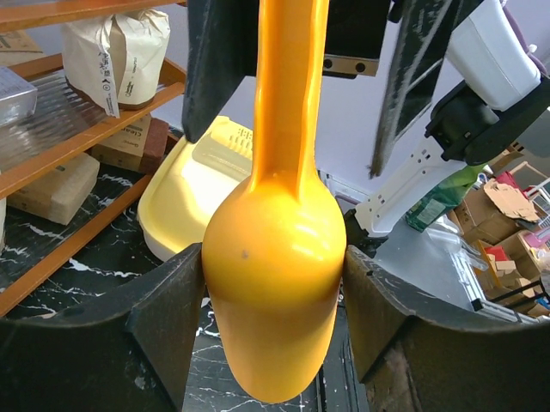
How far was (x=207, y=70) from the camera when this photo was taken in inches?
6.50

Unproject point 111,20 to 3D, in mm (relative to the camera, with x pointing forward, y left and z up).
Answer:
(381, 189, 217)

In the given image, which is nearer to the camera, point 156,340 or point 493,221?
point 156,340

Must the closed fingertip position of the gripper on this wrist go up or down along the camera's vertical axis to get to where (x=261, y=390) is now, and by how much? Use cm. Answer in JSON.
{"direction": "down", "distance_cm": 6.4}

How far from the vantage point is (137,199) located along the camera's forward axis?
0.58m

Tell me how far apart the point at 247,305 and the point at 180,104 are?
2.468ft

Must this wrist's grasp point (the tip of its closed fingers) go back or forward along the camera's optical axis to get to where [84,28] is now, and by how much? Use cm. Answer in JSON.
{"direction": "forward", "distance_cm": 21.4}

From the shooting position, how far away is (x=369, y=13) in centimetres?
18.8

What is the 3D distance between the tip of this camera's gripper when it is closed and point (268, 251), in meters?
0.04

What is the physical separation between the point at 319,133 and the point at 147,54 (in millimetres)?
526

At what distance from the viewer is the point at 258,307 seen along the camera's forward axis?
121 mm

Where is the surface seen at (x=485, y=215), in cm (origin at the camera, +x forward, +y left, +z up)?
(280.9, -176.7, -5.0)

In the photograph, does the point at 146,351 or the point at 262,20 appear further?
the point at 262,20

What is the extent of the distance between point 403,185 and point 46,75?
1.773 feet

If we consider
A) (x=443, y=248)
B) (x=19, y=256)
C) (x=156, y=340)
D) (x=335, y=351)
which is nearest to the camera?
(x=156, y=340)

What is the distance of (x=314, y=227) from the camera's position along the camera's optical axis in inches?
4.77

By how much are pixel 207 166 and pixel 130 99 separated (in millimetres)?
273

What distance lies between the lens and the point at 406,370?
7.4 cm

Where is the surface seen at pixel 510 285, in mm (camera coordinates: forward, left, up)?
(2470, -1743, -570)

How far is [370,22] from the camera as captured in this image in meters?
0.19

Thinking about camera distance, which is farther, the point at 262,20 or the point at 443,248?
the point at 443,248

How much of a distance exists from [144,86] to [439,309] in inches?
18.62

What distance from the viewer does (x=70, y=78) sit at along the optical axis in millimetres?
428

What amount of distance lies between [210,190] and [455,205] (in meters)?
0.71

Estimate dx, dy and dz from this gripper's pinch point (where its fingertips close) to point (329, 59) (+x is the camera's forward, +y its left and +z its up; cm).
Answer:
(5.5, -3.5, 11.1)

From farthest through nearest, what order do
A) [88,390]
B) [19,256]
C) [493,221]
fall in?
[493,221], [19,256], [88,390]

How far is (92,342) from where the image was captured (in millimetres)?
57
